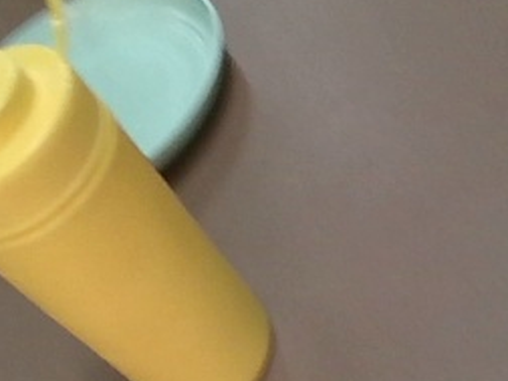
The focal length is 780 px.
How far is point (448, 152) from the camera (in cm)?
36.9
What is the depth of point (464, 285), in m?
0.325
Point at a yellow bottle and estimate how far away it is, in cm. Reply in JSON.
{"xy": [15, 154], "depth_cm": 21.3}
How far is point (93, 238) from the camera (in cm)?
24.0
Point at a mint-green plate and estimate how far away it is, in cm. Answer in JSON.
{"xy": [144, 29], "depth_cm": 51.0}
